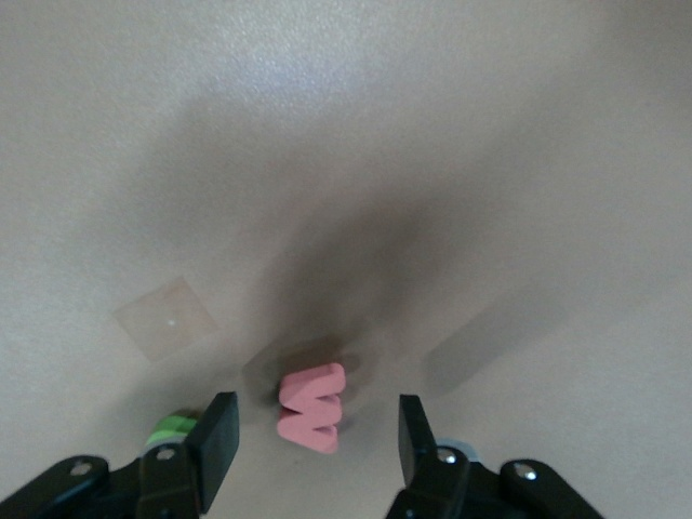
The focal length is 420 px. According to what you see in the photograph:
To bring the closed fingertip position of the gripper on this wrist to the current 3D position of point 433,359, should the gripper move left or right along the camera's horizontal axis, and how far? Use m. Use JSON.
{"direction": "right", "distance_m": 0.043}

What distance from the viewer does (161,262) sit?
143 mm

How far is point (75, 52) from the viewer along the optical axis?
12.2 centimetres

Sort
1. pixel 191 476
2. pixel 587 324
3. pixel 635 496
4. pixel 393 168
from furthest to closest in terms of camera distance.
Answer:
pixel 635 496
pixel 587 324
pixel 393 168
pixel 191 476

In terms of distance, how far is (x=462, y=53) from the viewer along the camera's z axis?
0.13 m

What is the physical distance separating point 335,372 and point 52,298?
0.338 ft

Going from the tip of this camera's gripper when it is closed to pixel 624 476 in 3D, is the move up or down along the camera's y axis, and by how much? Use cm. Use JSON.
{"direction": "down", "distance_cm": 3.6}

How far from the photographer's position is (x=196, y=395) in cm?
16.0

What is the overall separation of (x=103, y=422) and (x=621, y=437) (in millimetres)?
213

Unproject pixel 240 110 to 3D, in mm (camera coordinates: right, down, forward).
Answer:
(-34, -47, 130)

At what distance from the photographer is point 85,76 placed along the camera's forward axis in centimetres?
12.4

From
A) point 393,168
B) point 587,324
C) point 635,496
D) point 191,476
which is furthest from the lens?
point 635,496

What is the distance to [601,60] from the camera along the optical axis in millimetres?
131

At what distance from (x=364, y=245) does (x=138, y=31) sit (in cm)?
9.4

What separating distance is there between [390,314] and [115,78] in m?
0.12

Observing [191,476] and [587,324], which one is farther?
[587,324]

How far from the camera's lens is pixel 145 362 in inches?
6.08

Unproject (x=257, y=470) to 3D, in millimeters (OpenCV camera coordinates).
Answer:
(-38, 87, 173)

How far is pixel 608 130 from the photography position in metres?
0.14

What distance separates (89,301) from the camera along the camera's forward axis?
5.74 inches

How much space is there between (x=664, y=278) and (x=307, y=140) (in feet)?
0.46

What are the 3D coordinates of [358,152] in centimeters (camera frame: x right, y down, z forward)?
(0.3, -3.5, 13.5)

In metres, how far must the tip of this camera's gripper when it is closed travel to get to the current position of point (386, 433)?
0.03

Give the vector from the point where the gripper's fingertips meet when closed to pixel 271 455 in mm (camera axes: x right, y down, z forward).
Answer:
(-21, 20, 7)

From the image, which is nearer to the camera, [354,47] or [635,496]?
[354,47]

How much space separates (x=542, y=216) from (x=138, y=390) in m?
0.16
